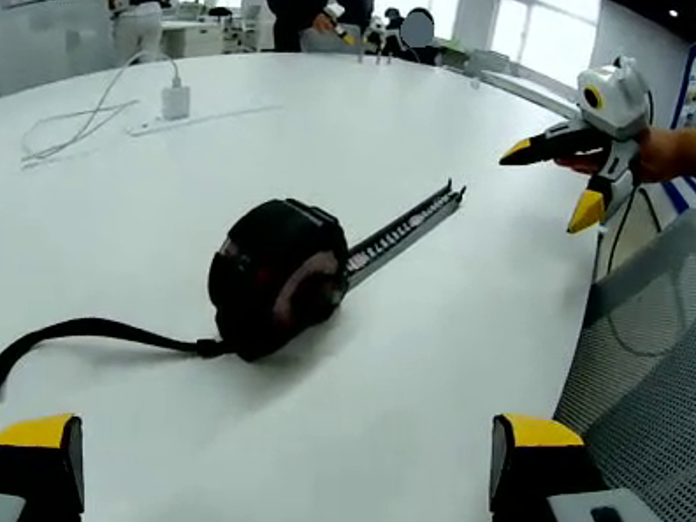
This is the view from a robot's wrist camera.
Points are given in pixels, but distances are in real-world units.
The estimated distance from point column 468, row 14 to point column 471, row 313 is 581.5 centimeters.
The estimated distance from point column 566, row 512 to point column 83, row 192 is 44.2 centimeters.
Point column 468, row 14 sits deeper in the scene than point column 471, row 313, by 416.0 centimeters.
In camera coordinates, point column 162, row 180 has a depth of 36.5 centimeters.
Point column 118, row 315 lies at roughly 21.7 centimeters from the camera.
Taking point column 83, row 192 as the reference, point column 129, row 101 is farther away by 25.6 centimeters.
